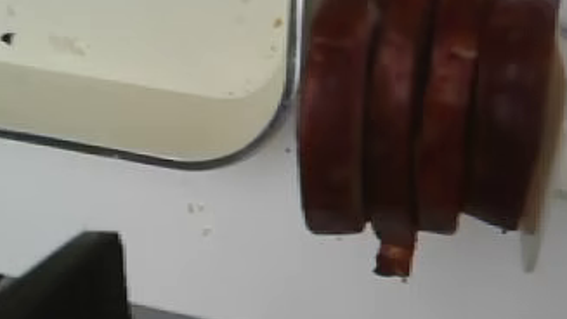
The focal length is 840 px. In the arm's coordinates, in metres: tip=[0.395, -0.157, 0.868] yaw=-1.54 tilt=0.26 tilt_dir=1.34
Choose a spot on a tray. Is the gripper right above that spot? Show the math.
Tray: at (104, 6)
Going straight down, the gripper lands at: (449, 182)
Gap right in the picture ≈ -0.105 m
Gap up in the picture ≈ 0.012 m
Picture right, in the arm's axes = (cos(yaw), sin(yaw)) = (cos(-1.54), sin(-1.54)) = (0.031, -1.000)
Picture up, in the arm's axes = (-sin(yaw), cos(yaw)) = (1.000, 0.031)
Move = gap right · picture right + gap up · picture up = -0.105 · (0.031, -1.000) + 0.012 · (1.000, 0.031) = (0.009, 0.105) m
Goal = tip + move = (0.395, -0.157) + (0.009, 0.105) = (0.404, -0.052) m
Length of the move = √(0.009² + 0.105²) = 0.105 m
Lined up (within 0.02 m)? 0.105 ≥ 0.02, so no
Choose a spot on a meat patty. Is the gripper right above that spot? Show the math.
Meat patty: at (448, 101)
Going straight down, the gripper lands at: (449, 182)
Gap right in the picture ≈ -0.001 m
Gap up in the picture ≈ 0.015 m
Picture right, in the arm's axes = (cos(yaw), sin(yaw)) = (cos(-1.54), sin(-1.54)) = (0.031, -1.000)
Picture up, in the arm's axes = (-sin(yaw), cos(yaw)) = (1.000, 0.031)
Move = gap right · picture right + gap up · picture up = -0.001 · (0.031, -1.000) + 0.015 · (1.000, 0.031) = (0.015, 0.001) m
Goal = tip + move = (0.395, -0.157) + (0.015, 0.001) = (0.410, -0.156) m
Length of the move = √(0.015² + 0.001²) = 0.015 m
Lined up (within 0.02 m)? 0.015 < 0.02, so yes
